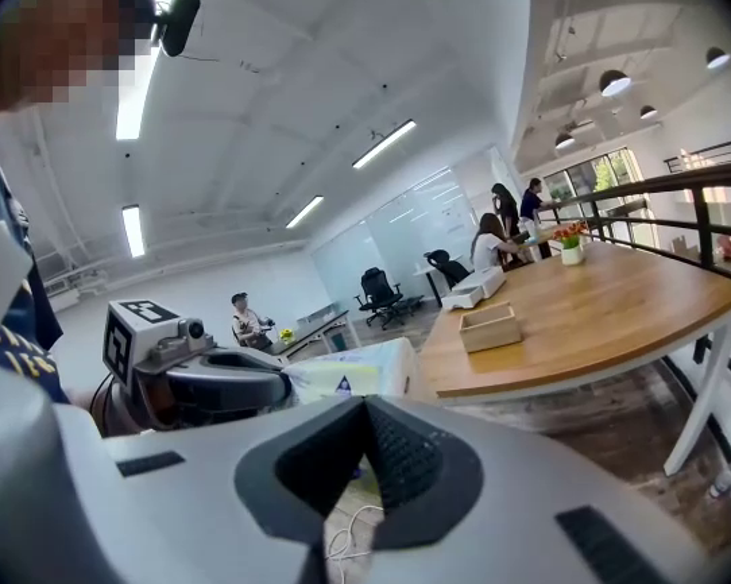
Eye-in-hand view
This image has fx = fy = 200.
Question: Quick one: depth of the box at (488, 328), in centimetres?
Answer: 50.7 cm

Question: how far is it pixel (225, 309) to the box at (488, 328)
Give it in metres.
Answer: 4.832 m

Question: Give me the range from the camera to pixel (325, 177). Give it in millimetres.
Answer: 4178 mm

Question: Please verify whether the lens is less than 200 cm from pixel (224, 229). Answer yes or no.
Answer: no

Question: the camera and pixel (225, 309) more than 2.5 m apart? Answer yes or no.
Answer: yes

